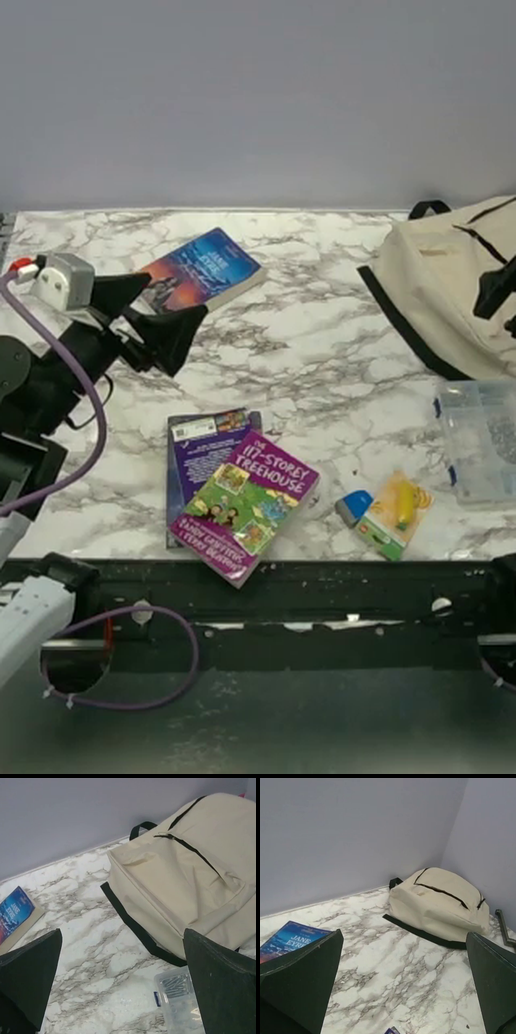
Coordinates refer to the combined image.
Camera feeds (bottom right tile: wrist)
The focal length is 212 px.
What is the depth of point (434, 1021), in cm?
49.4
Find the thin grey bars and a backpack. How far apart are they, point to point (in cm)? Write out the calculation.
Thin grey bars: pixel (504, 932), depth ≈ 79.3 cm
Backpack: pixel (438, 905), depth ≈ 73.2 cm
Difference in the image plane ≈ 27.3 cm
Depth difference = 79.3 - 73.2 = 6.1 cm
Straight-line distance = √(difference in the image plane² + depth difference²) = √(27.3² + 6.1²) = 28.0 cm
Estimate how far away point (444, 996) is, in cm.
55.0
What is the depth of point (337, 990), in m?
0.50
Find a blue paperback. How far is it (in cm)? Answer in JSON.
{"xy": [285, 942], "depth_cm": 53.8}
